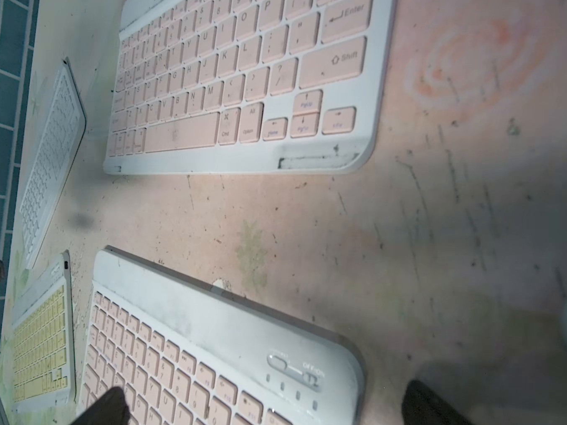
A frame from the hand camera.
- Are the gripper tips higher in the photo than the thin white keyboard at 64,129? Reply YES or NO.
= NO
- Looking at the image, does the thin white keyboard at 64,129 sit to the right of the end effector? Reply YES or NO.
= NO
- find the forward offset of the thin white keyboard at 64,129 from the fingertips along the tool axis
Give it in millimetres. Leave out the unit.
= 312
